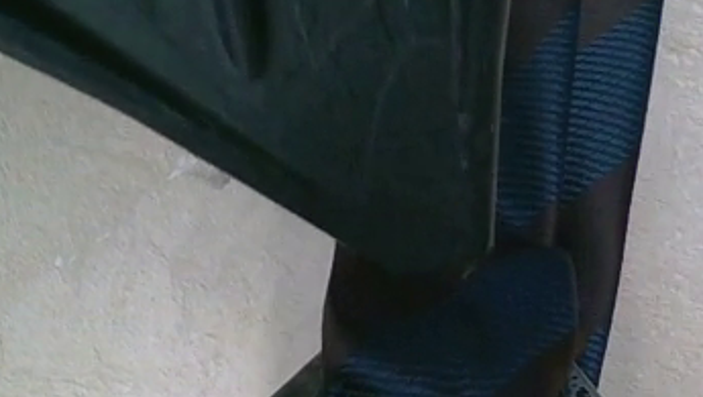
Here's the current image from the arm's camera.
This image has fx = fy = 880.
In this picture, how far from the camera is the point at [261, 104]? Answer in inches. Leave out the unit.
3.5
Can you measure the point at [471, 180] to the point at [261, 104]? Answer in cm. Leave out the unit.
2.4
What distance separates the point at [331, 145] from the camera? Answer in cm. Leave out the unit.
9.2
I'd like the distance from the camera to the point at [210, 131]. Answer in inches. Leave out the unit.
3.5
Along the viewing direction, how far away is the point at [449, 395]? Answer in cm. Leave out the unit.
11.7
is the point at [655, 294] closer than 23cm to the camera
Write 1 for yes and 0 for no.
1
